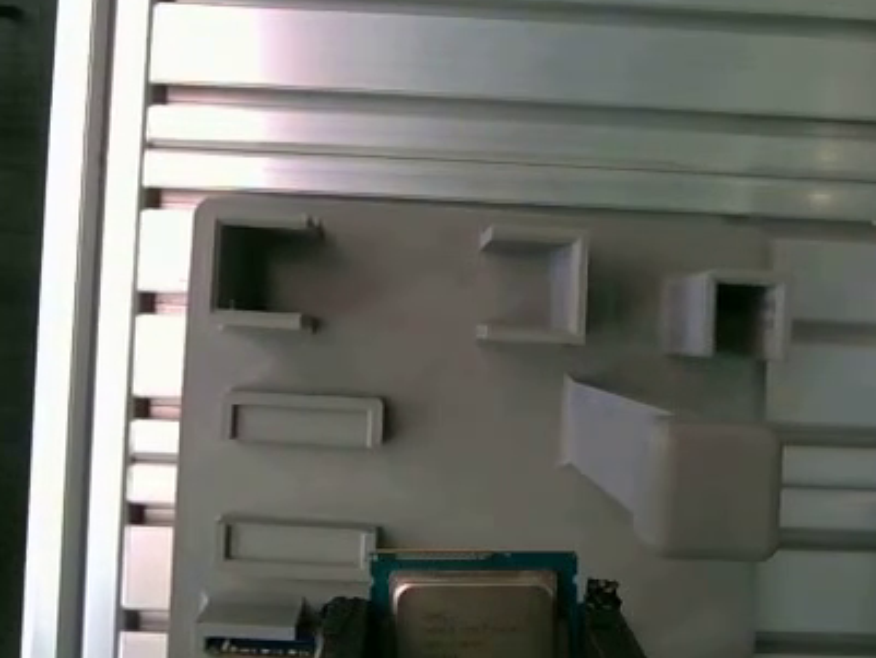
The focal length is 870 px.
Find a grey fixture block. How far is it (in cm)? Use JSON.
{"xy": [697, 488], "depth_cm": 18.4}
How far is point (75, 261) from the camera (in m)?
0.329
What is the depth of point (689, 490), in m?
0.184
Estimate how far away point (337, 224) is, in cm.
32.7
